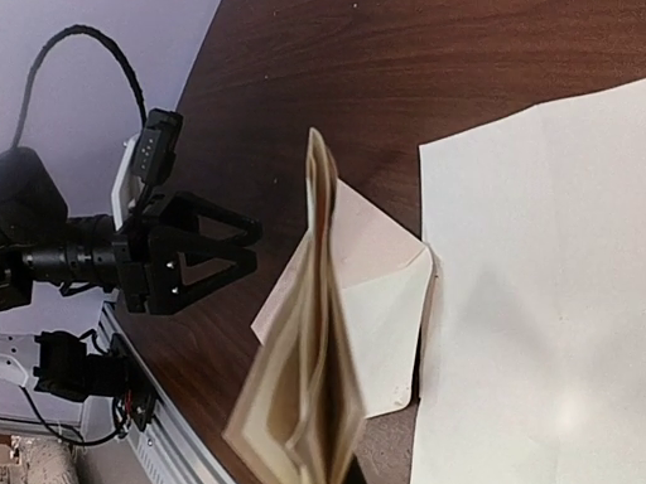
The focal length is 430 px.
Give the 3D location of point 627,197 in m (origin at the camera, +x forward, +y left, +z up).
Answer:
(0.189, -0.164, 0.021)

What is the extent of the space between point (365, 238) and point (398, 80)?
13.3 cm

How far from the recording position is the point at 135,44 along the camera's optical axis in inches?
25.92

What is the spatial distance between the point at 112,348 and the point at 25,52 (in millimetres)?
516

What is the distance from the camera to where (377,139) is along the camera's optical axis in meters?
0.332

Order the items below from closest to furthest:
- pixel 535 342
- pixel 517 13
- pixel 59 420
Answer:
pixel 535 342
pixel 517 13
pixel 59 420

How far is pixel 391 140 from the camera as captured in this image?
321mm

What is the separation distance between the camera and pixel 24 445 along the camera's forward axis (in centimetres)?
78.2

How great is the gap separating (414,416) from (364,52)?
0.308 m

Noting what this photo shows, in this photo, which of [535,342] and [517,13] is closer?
[535,342]

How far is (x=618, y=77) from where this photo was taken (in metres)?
0.199

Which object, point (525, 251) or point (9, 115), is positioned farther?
point (9, 115)

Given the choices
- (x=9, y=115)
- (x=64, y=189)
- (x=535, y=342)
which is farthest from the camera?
(x=64, y=189)

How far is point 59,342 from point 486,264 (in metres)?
0.525

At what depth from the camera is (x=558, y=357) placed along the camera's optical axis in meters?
0.201

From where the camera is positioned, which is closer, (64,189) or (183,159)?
(183,159)

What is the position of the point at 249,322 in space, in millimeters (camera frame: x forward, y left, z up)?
(398, 70, -76)

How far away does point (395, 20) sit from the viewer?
34.6 centimetres

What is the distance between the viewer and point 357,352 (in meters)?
0.297

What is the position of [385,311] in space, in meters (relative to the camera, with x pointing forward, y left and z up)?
(0.290, -0.043, -0.048)

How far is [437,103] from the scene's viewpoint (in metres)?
0.297

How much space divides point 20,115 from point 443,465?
74.1cm

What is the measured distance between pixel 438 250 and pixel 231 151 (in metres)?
0.314
